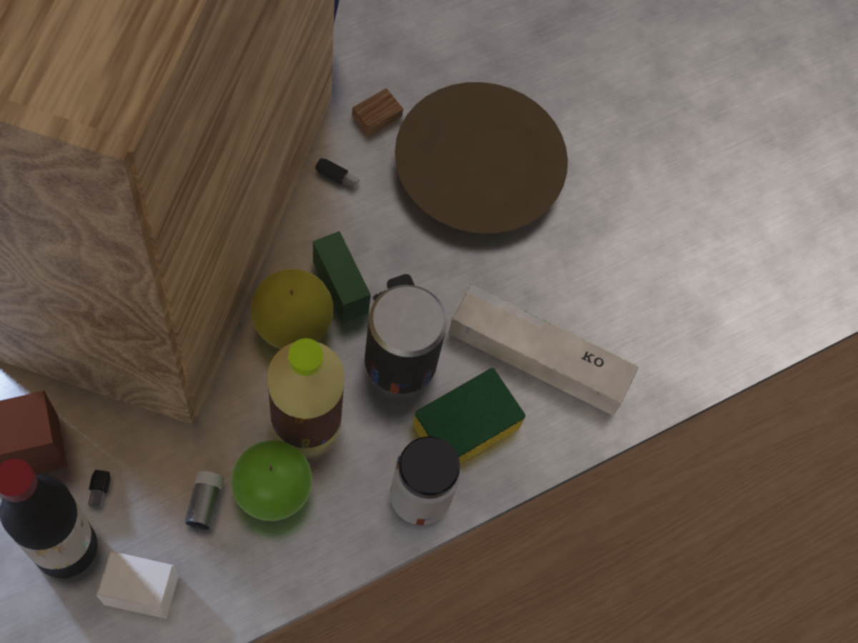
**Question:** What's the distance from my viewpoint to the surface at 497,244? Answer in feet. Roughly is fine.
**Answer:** 4

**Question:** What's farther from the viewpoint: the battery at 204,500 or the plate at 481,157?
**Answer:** plate

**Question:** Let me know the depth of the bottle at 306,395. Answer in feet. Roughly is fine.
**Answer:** 4

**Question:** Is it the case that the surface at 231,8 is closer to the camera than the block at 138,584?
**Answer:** Yes

